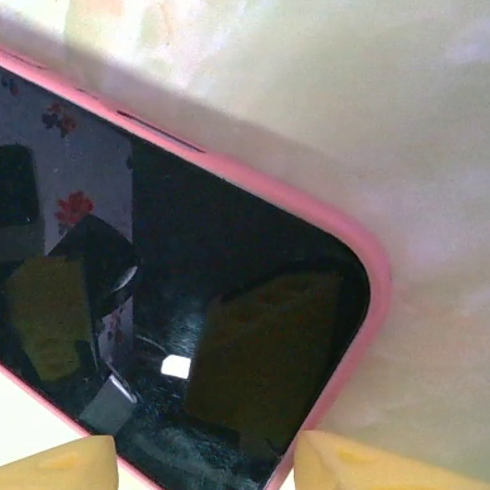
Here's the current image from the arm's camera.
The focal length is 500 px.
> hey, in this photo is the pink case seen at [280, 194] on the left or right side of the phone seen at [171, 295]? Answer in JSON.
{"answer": "right"}
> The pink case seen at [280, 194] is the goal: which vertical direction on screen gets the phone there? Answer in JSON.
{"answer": "up"}
